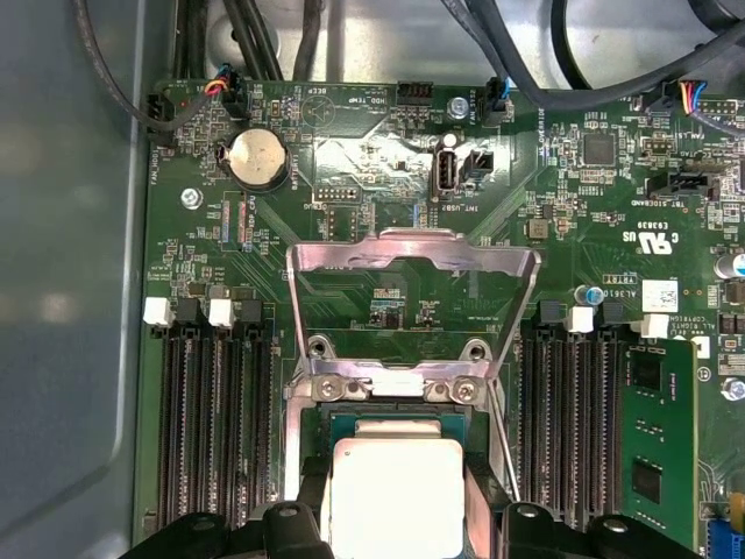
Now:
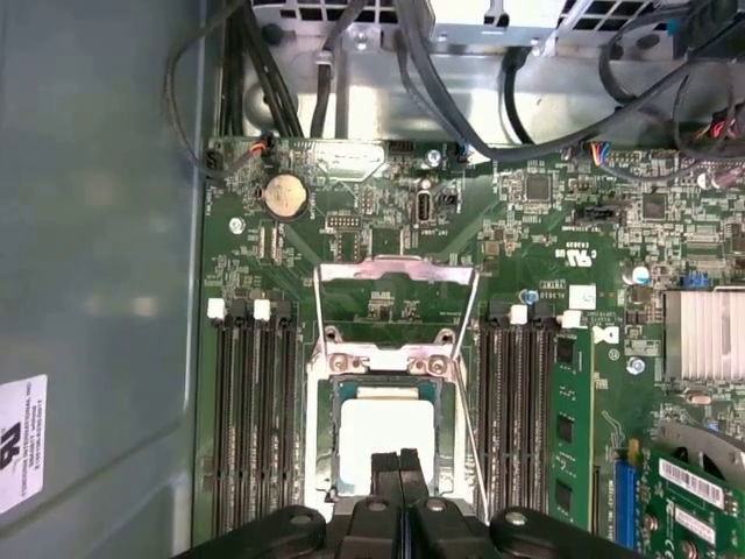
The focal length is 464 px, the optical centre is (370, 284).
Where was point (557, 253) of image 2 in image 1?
[625, 236]
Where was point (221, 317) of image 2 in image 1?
[165, 323]
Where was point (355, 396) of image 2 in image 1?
[353, 432]
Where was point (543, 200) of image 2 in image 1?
[605, 166]
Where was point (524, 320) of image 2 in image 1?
[589, 328]
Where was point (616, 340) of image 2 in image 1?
[706, 355]
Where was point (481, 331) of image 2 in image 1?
[524, 342]
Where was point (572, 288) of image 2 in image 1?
[645, 283]
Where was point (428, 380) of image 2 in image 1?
[453, 409]
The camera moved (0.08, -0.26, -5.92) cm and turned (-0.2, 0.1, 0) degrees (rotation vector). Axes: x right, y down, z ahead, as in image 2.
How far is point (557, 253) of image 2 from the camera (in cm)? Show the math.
Same point in image 1: (625, 236)
Lens distortion: small
Without the rotation = (625, 236) rotated by (0.2, -0.1, 0) degrees = (624, 234)
Parallax in x = 624 - 557 = 67 px
Pixels from centre = 624 - 370 = 254 px
Depth = (focal length * move right - pixels from centre * move ahead) / parallax = (464 * 0.08 - 254 * (-5.92)) / 67 = (37.12 - (-1503.68)) / 67 = 1540.8 / 67 = 23.0 cm
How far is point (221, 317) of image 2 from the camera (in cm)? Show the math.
Same point in image 1: (165, 323)
Lens distortion: small
Without the rotation = (165, 323) rotated by (0.2, -0.1, 0) degrees = (164, 321)
Parallax in x = 164 - 221 = -57 px
Pixels from centre = 164 - 370 = -206 px
Depth = (focal length * move right - pixels from centre * move ahead) / parallax = (464 * 0.08 - (-206) * (-5.92)) / (-57) = (37.12 - 1219.52) / (-57) = -1182.4 / (-57) = 20.7 cm
